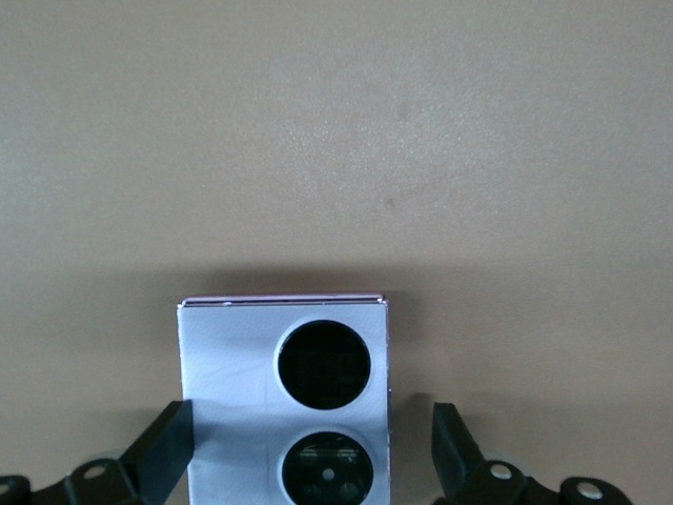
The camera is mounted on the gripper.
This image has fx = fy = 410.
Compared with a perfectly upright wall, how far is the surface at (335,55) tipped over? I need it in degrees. 90
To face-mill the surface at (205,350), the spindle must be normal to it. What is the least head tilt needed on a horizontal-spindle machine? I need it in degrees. 88
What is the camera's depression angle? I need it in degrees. 85
